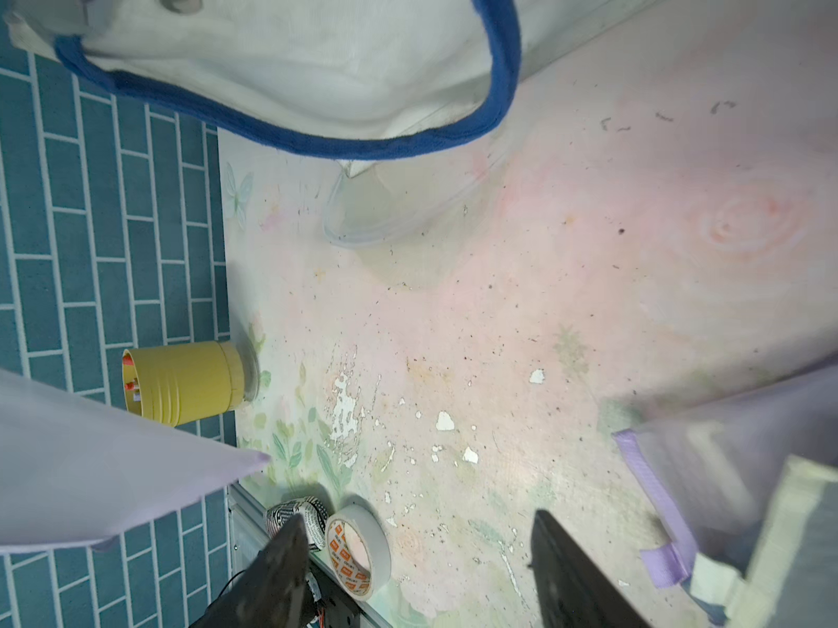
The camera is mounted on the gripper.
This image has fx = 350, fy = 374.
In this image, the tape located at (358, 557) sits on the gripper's left.
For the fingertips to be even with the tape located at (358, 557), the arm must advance 0.19 meters.
